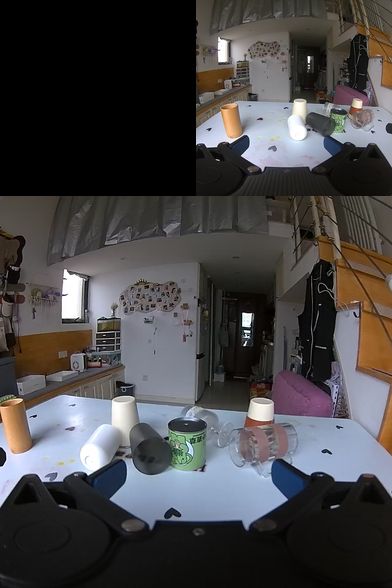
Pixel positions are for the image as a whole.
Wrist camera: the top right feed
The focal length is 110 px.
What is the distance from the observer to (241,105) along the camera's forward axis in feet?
2.34

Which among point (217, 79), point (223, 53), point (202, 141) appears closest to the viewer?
point (202, 141)

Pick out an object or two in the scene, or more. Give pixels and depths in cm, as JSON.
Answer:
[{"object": "cream cup", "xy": [300, 108], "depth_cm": 45.9}, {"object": "green tin", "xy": [338, 120], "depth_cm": 40.0}, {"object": "desk", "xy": [271, 150], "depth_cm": 31.4}, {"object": "bamboo cup", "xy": [230, 120], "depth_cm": 33.8}, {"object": "brown-and-white cup", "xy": [356, 107], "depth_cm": 50.6}]

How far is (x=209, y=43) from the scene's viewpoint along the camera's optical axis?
173.7 centimetres

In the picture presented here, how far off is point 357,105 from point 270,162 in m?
0.47

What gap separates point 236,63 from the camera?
2833mm

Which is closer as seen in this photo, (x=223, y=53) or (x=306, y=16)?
(x=306, y=16)

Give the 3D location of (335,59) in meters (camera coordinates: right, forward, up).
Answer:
(1.034, 2.520, 0.962)

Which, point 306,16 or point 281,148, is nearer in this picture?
point 281,148

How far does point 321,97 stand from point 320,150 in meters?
2.71

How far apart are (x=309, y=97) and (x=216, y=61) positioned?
9.527ft

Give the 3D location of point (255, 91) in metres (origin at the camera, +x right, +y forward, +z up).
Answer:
(-1.074, 3.024, 0.206)

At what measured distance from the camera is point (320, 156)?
0.964 ft

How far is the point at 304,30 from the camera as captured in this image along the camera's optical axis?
2449mm

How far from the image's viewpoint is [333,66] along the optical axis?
8.497 ft

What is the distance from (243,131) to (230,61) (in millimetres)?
3120

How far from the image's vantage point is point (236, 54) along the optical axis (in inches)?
108.67

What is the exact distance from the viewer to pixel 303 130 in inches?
13.95
